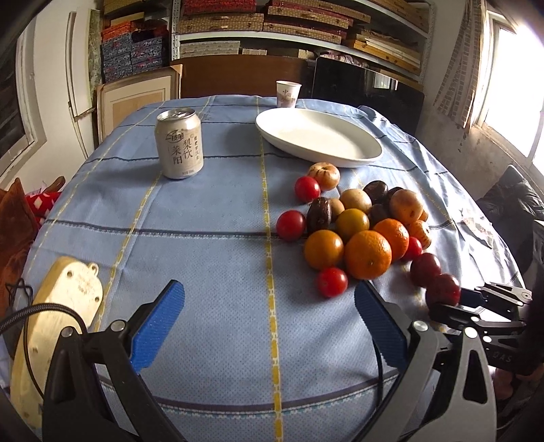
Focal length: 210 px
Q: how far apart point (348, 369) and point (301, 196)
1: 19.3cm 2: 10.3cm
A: 1: 19.3cm
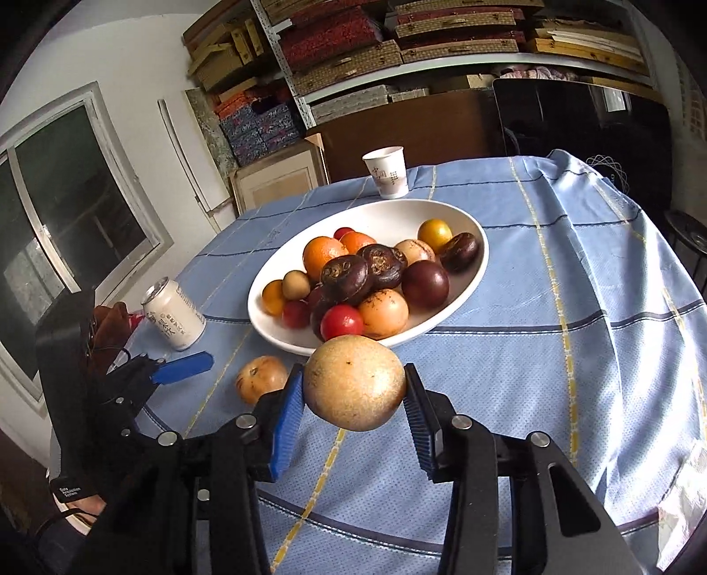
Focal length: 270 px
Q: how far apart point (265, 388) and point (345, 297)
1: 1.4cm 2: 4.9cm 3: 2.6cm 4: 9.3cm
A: 4: 9.3cm
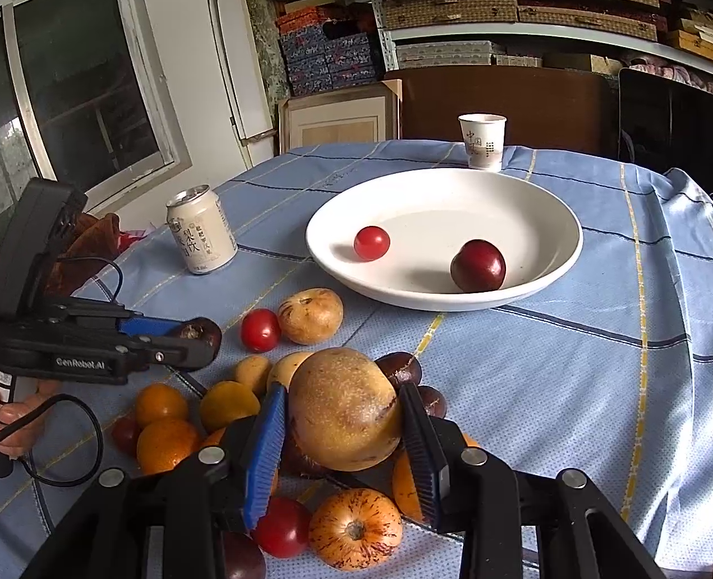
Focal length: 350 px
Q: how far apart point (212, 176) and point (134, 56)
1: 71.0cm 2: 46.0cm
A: 1: 71.0cm
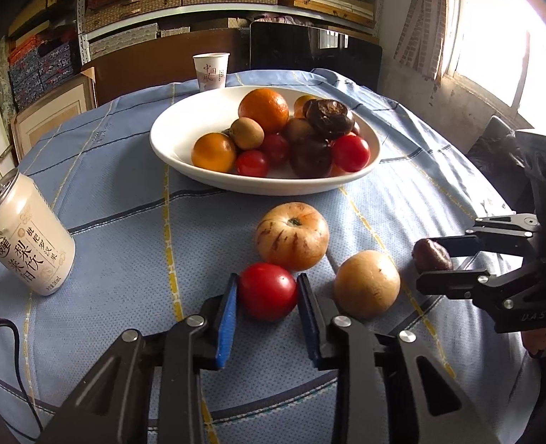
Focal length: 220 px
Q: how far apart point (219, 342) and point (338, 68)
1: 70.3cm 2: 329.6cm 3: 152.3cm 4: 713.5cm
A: 3: 152.3cm
